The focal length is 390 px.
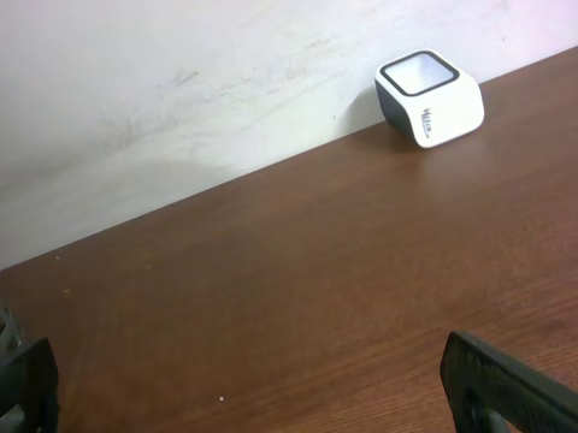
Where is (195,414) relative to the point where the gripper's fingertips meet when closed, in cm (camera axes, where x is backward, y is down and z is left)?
(-19.3, 11.6, 6.0)

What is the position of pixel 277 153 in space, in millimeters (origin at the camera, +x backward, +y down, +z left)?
(-627, -101, 20)

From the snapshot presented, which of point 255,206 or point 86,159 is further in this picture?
point 86,159

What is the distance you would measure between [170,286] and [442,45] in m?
0.51

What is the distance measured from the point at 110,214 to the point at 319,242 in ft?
1.29

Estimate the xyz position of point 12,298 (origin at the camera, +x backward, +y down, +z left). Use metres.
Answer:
(-0.539, 0.123, 0.409)

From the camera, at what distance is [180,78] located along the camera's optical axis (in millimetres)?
550

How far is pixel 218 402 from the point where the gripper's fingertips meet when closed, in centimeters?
22.7

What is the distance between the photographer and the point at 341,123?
24.38 inches

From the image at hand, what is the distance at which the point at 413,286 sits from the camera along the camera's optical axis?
33.0 cm

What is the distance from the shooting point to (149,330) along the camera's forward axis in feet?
1.26

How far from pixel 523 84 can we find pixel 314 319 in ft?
1.56

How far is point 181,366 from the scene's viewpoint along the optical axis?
1.091ft

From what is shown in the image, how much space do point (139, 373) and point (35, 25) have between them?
0.47m

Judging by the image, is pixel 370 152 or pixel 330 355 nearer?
pixel 330 355

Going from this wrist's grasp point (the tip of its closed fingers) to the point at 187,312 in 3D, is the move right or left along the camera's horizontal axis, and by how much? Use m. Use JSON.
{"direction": "left", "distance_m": 0.094}

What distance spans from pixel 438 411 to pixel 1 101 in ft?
2.11

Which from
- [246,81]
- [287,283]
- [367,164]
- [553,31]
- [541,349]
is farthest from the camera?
[553,31]

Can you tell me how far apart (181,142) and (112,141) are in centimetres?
10.4

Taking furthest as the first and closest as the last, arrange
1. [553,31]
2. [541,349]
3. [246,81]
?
[553,31] → [246,81] → [541,349]

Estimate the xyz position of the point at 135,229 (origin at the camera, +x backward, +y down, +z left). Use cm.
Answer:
(-59.9, 2.0, 24.3)

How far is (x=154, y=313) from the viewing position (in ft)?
1.33

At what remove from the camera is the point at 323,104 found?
600mm

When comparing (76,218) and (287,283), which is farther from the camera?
(76,218)

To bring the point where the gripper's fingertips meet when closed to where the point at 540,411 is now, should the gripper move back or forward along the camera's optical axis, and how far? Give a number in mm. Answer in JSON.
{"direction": "back", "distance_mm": 25}

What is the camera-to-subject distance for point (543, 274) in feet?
0.99

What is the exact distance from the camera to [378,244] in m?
0.39
